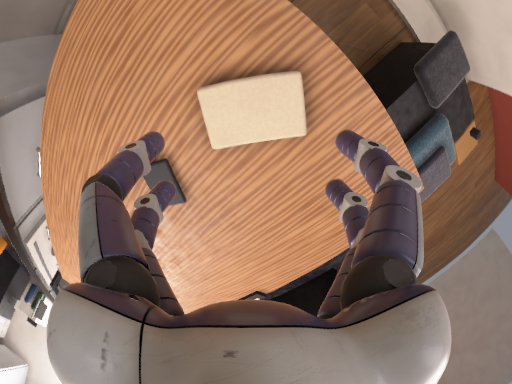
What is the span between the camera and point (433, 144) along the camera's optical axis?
0.58m

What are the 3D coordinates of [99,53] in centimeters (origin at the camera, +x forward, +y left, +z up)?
(24.5, 32.0, 28.3)

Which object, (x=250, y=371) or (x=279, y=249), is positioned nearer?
(x=250, y=371)

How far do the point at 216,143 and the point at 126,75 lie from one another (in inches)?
9.38

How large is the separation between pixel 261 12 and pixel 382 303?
1.251ft

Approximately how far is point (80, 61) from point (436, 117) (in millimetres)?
1192

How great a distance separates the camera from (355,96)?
0.32m

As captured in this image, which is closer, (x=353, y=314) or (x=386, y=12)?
(x=353, y=314)

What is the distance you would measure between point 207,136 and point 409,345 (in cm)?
39.4

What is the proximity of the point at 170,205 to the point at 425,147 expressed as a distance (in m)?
0.95

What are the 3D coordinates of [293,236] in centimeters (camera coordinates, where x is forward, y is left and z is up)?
(53.4, -10.4, -12.3)

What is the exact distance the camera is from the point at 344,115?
1.116ft

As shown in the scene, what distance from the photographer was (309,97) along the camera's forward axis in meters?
0.32

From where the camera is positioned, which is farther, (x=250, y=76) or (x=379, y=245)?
(x=250, y=76)

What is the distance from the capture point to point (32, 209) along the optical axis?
597 mm

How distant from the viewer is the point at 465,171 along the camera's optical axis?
3.950ft

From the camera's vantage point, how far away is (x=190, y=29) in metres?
0.25

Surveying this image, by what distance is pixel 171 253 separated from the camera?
591 millimetres

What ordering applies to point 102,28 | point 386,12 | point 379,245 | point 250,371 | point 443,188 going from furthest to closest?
point 443,188
point 386,12
point 102,28
point 379,245
point 250,371

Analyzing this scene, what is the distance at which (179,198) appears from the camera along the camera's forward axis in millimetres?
440

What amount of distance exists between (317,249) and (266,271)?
0.19 metres

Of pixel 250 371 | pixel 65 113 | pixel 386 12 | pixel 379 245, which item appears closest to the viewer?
pixel 250 371

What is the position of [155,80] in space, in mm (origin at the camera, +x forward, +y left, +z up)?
(298, 188, 208)
